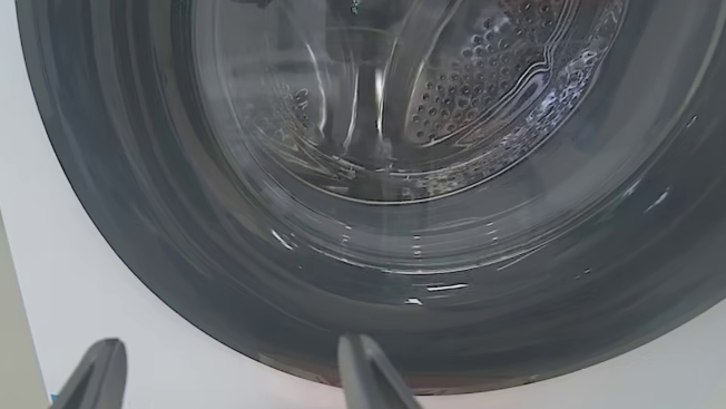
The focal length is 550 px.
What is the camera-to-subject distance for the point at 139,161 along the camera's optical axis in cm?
34.9

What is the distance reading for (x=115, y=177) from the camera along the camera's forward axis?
1.144 feet

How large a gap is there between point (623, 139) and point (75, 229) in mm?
389

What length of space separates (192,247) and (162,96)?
10.4 centimetres

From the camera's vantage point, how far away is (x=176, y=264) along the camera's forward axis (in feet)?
1.234

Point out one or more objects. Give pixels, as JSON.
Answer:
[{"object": "washing machine door", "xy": [457, 146]}, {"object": "perforated drum", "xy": [503, 57]}]

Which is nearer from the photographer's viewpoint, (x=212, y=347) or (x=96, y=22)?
(x=96, y=22)

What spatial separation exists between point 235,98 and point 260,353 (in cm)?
18.7

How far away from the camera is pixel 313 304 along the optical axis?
1.303ft

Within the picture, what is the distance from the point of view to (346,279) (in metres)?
0.406

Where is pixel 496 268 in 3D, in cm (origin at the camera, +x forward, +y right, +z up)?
(41.6, 9.1, -4.6)

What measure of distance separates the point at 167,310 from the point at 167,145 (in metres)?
0.155

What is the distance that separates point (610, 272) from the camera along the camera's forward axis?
404mm

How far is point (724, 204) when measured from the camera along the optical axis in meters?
0.384

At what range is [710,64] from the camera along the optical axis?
378 mm

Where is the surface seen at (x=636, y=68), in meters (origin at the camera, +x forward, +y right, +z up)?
(0.396, 0.163, 0.080)
